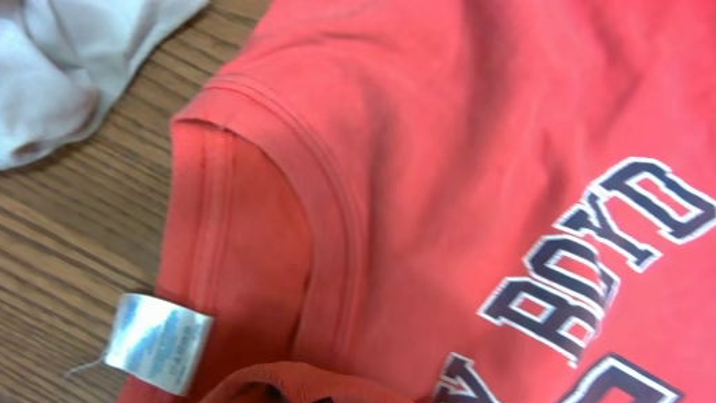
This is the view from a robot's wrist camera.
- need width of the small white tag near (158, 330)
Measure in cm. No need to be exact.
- about 4 cm
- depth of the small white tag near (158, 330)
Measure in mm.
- about 170 mm
